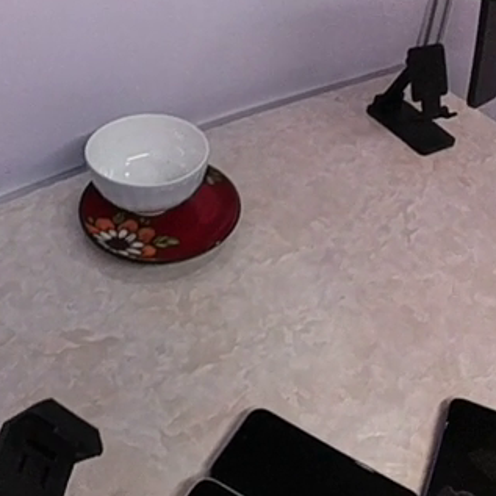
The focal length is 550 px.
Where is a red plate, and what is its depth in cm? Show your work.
Position in the image: (180, 233)
Edges: (85, 229), (240, 207)
Apparent size = sqrt((240 - 85)**2 + (229 - 207)**2) = 157 px
Real size ~ 15.2 cm
Distance = focal length * real size / apparent size = 550 * 15.2 / 157 = 53.2 cm
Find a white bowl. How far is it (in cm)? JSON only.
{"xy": [146, 160], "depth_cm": 55.9}
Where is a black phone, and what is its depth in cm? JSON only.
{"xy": [476, 463], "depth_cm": 36.6}
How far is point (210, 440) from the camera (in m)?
0.40
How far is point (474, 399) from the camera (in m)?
0.41
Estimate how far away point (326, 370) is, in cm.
43.7
